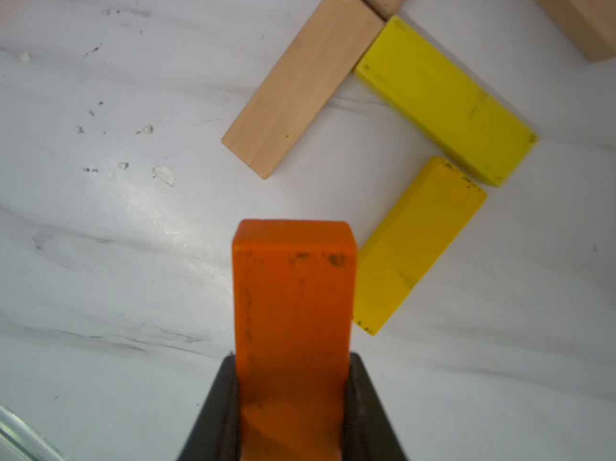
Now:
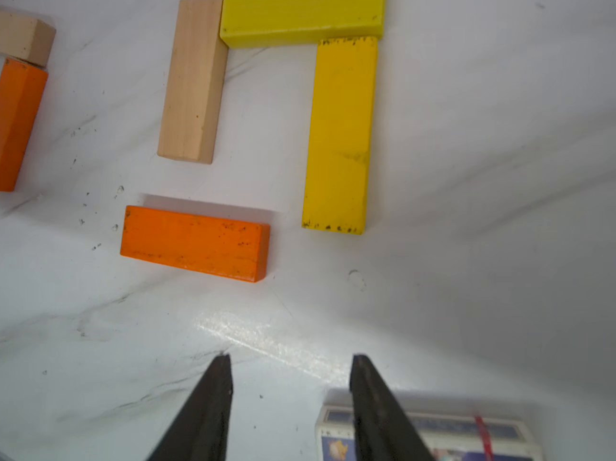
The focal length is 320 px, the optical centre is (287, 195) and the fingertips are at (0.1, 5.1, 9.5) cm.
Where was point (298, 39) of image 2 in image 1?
[423, 131]
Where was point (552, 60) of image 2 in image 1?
[571, 293]
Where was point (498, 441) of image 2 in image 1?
out of view
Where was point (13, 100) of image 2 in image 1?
out of view
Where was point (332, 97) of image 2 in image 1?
[420, 218]
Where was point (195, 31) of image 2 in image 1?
[335, 37]
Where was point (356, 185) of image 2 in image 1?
[394, 301]
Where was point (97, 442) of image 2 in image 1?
[24, 349]
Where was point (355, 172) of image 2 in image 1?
[399, 292]
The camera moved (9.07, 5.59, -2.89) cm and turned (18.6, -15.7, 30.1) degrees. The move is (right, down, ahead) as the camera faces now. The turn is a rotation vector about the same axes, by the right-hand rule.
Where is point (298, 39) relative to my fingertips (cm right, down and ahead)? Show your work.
Same point in image 1: (423, 131)
Lens distortion: small
Without the rotation = (423, 131) rotated by (-18.6, 15.7, -30.1) degrees = (497, 140)
Disparity in x = 497 - 298 = 199 px
Pixels from centre = 497 - 287 = 210 px
Depth = (focal length × move right - pixels from centre × move ahead) / disparity = (320 × 9.07 - 210 × (-2.89)) / 199 = (2902.4 - (-606.9)) / 199 = 3509.3 / 199 = 17.6 cm
Right of the camera ≈ 0.6 cm
Down from the camera ≈ -8.0 cm
From the fingertips = (right, down, depth) - fingertips = (0.6, -8.0, 17.6) - (0.1, 5.1, 9.5) = (0.5, -13.1, 8.1) cm
Would the fingertips close on that exact spot? no
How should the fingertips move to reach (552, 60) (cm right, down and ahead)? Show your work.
Same point in image 1: (571, 293)
Lens distortion: small
Without the rotation = (571, 293) rotated by (-18.6, 15.7, -30.1) degrees = (884, 201)
Disparity in x = 884 - 552 = 332 px
Pixels from centre = 884 - 287 = 597 px
Depth = (focal length × move right - pixels from centre × move ahead) / disparity = (320 × 9.07 - 597 × (-2.89)) / 332 = (2902.4 - (-1725.33)) / 332 = 4627.73 / 332 = 13.9 cm
Right of the camera ≈ 11.6 cm
Down from the camera ≈ -5.5 cm
From the fingertips = (right, down, depth) - fingertips = (11.6, -5.5, 13.9) - (0.1, 5.1, 9.5) = (11.5, -10.6, 4.4) cm
Would the fingertips close on that exact spot? no
